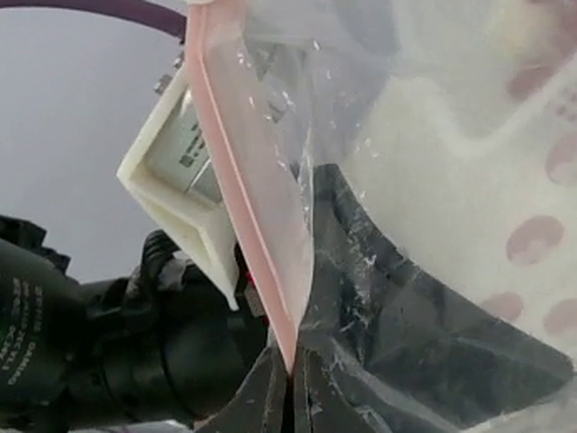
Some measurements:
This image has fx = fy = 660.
Given the spot at (337, 410) and the spot at (290, 341), return the one farther from the camera.

spot at (290, 341)

Given the spot at (111, 45) and the spot at (183, 179), return the one farther from the camera.

spot at (111, 45)

Camera-to-spot at (37, 392) range (millimeters)? Digits only.

207

Is the gap between the camera and the spot at (213, 201) smaller than 90 mm? True or false?

False.

Camera-to-spot at (2, 405) range (millimeters)? Digits only.

197

dist the spot at (111, 45) to the spot at (37, 392) (millimeters)? Digits only.

578

